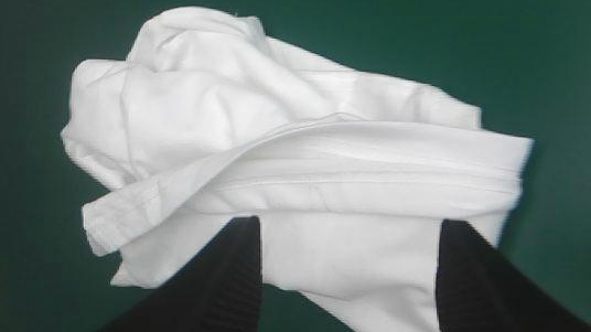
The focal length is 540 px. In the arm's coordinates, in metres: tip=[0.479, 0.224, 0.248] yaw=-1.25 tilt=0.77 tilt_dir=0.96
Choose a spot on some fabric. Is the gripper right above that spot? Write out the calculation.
Fabric: pixel (219, 121)
Going straight down, the gripper lands at: (511, 251)
Error right in the image ≈ -0.143 m
Error up in the image ≈ 0.067 m
Image right, in the arm's axes = (cos(yaw), sin(yaw)) = (cos(-1.25), sin(-1.25)) = (0.315, -0.949)
Image up, in the arm's axes = (-sin(yaw), cos(yaw)) = (0.949, 0.315)
Move = error right · image right + error up · image up = -0.143 · (0.315, -0.949) + 0.067 · (0.949, 0.315) = (0.019, 0.157) m
Target = tip + move = (0.479, 0.224) + (0.019, 0.157) = (0.498, 0.381) m
Distance to move = √(0.019² + 0.157²) = 0.158 m
Lined up (within 0.02 m)? 0.158 ≥ 0.02, so no
